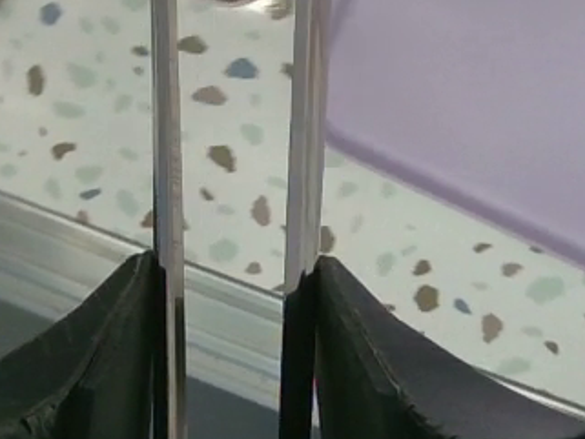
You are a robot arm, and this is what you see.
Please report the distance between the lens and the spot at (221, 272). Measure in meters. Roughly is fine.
about 0.47 m

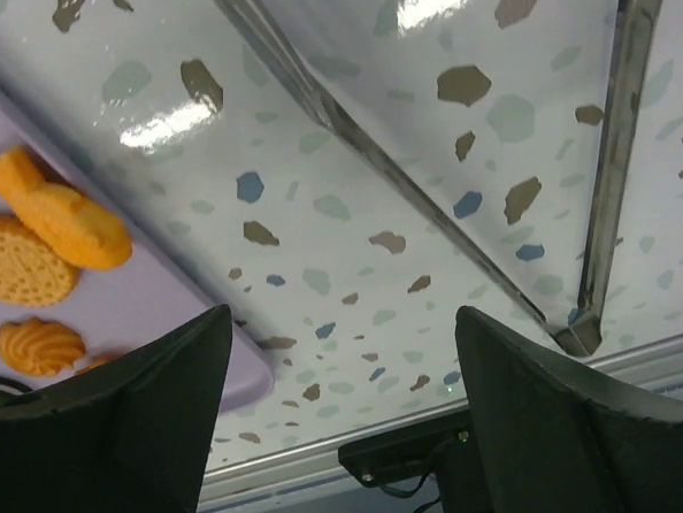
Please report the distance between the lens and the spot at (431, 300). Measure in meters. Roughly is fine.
about 0.26 m

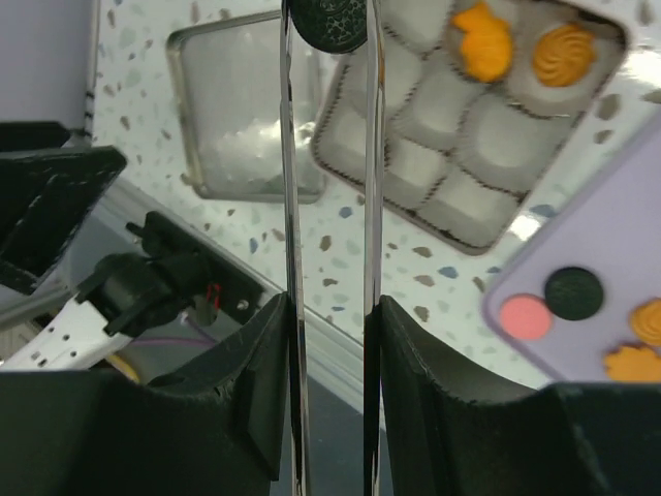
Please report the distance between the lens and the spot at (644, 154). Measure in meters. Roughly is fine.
about 0.30 m

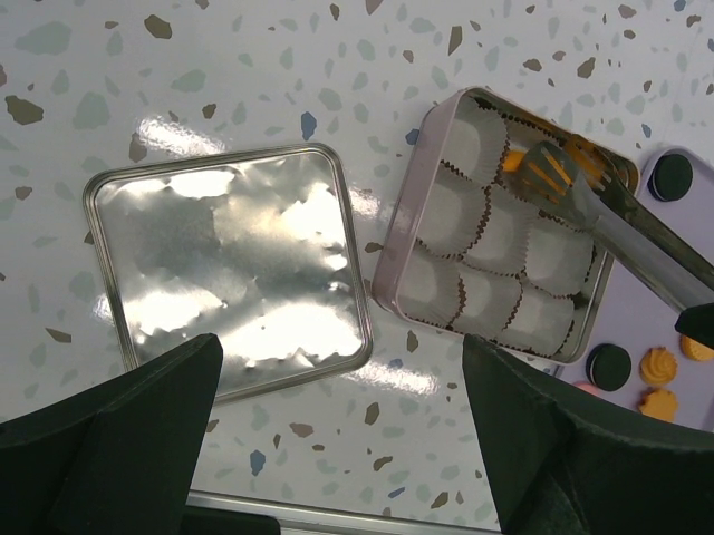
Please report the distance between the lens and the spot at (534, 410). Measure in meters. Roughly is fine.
about 0.09 m

